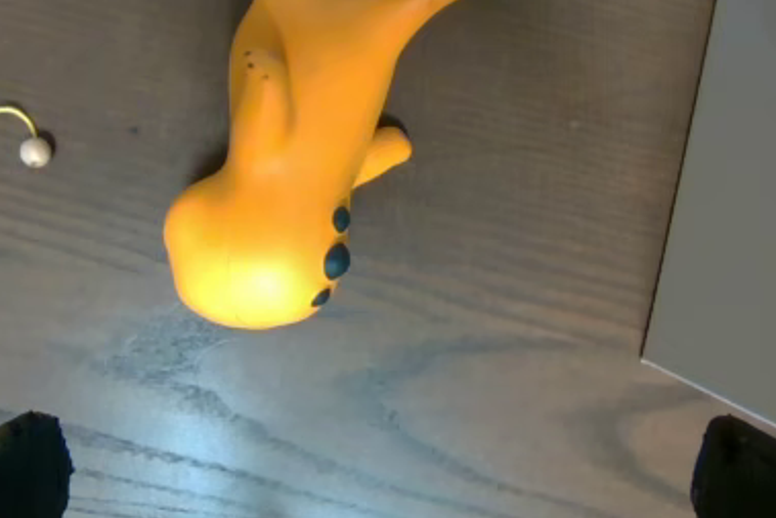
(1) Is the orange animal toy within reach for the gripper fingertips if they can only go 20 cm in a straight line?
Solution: Yes.
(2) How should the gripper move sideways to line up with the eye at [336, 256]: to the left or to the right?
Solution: Left.
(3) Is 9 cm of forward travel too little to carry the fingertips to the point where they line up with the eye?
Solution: Yes.
